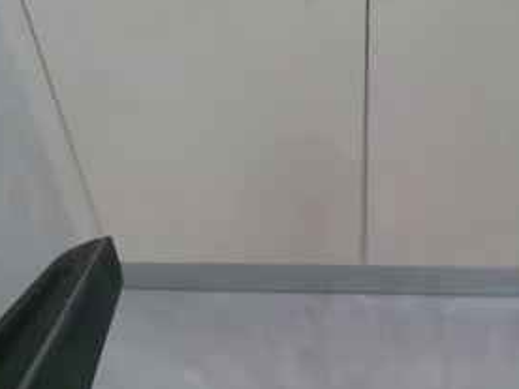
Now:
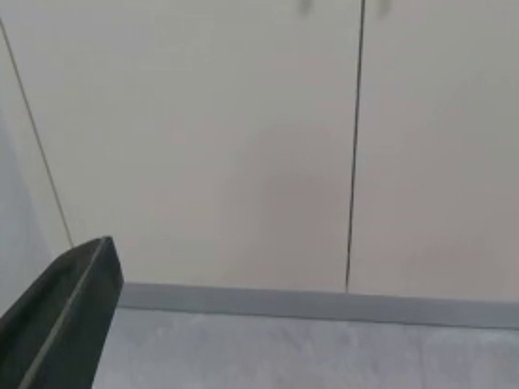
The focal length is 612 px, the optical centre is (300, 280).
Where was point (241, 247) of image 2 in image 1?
[261, 223]
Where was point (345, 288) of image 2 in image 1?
[362, 260]
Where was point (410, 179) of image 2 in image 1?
[421, 149]
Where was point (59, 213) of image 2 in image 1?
[86, 197]
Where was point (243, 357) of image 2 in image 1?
[266, 332]
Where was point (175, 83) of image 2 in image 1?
[193, 66]
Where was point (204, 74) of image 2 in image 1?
[219, 56]
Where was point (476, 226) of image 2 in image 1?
[486, 193]
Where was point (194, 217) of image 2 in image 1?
[215, 195]
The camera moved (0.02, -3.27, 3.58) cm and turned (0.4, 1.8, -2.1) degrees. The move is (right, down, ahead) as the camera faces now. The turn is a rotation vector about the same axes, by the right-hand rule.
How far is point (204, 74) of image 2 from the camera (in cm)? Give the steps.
In image 1: (219, 56)
Lens distortion: small
With the camera's turn undone = (219, 56) rotated by (-0.4, -1.8, 2.1) degrees = (208, 57)
Disparity in y = 57 − 74 = -17 px
Pixels from centre = 57 − 280 = -223 px
Depth = (focal length × move down − pixels from centre × move ahead) / disparity = (612 × (-3.27) − (-223) × 3.58) / (-17) = (-2001.24 − (-798.34)) / (-17) = -1202.9 / (-17) = 70.8 cm
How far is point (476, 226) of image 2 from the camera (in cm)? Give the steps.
In image 1: (486, 193)
Lens distortion: small
With the camera's turn undone = (486, 193) rotated by (-0.4, -1.8, 2.1) degrees = (468, 205)
Disparity in y = 205 − 226 = -21 px
Pixels from centre = 205 − 280 = -75 px
Depth = (focal length × move down − pixels from centre × move ahead) / disparity = (612 × (-3.27) − (-75) × 3.58) / (-21) = (-2001.24 − (-268.5)) / (-21) = -1732.74 / (-21) = 82.5 cm
